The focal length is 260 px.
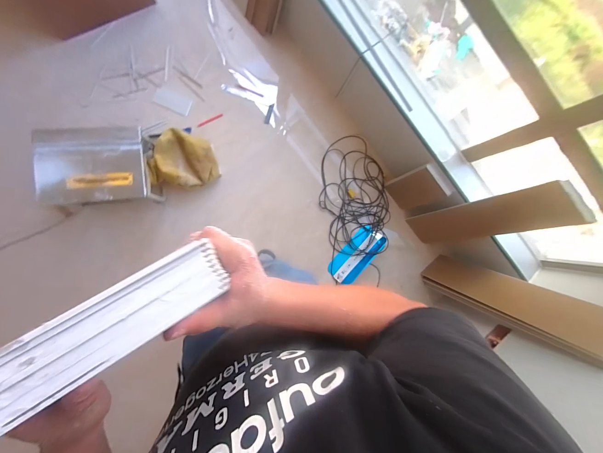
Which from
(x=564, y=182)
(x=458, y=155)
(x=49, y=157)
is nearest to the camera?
(x=564, y=182)

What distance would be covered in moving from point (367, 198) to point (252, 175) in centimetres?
71.1

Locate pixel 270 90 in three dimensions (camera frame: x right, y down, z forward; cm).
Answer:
(-18.3, -79.3, 150.7)

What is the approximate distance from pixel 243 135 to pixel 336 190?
639mm

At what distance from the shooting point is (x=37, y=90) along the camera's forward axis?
1422 millimetres

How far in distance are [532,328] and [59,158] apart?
2.078 meters

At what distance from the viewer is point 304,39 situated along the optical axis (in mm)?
1481

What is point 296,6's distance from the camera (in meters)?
1.332

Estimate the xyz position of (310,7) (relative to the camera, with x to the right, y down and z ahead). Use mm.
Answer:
(45, -1091, 1289)

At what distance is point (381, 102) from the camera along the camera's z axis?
134.6cm

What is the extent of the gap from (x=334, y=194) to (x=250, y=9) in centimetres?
112.1

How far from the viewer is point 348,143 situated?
5.268ft

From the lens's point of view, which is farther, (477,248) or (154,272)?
(477,248)

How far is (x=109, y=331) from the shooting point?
0.159 meters

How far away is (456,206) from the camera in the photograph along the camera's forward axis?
4.333 ft

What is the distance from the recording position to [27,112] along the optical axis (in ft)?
4.641

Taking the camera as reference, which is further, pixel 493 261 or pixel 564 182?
pixel 493 261

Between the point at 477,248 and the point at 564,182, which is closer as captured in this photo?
the point at 564,182

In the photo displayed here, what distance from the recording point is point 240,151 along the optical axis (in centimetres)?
153.4

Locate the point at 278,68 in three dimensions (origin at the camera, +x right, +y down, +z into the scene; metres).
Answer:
(-0.155, -1.054, 1.733)

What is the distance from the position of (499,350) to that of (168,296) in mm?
1537

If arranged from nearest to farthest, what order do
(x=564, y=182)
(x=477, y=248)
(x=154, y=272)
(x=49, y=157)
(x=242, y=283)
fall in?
(x=154, y=272) < (x=242, y=283) < (x=564, y=182) < (x=49, y=157) < (x=477, y=248)

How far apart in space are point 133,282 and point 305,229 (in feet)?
4.550
